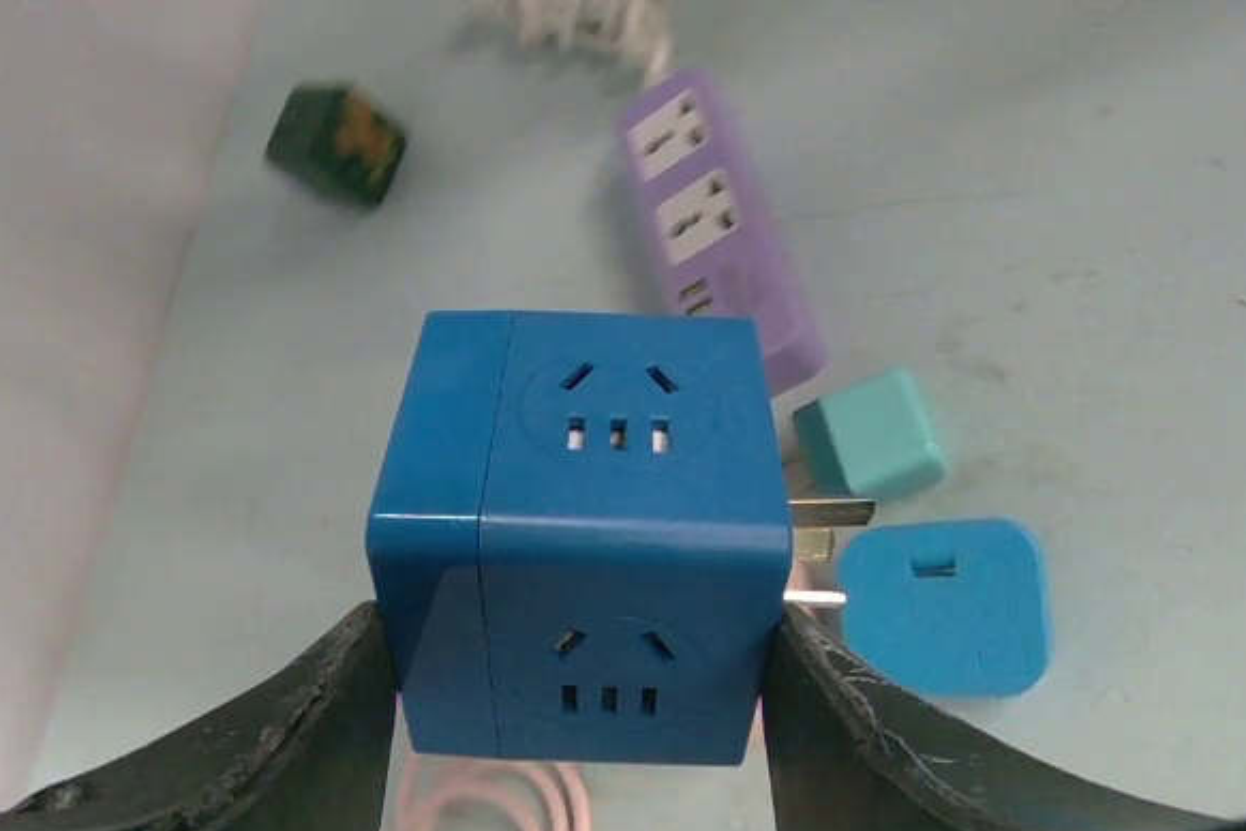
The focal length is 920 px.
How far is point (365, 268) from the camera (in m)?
0.569
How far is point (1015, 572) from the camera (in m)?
0.286
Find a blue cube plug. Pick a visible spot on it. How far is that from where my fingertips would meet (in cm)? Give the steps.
Where the fingertips would meet: at (584, 625), depth ≈ 14.9 cm
Blue cube plug: at (576, 523), depth ≈ 12.5 cm
Forward = object depth − fingertip depth = 12.5 − 14.9 = -2.4 cm
Right of the fingertips ≈ -0.1 cm
Down from the fingertips ≈ -1.7 cm
Distance = √(forward² + right² + down²) = √((-2.4)² + (-0.1)² + (-1.7)²) = 2.9 cm
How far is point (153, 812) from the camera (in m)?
0.068
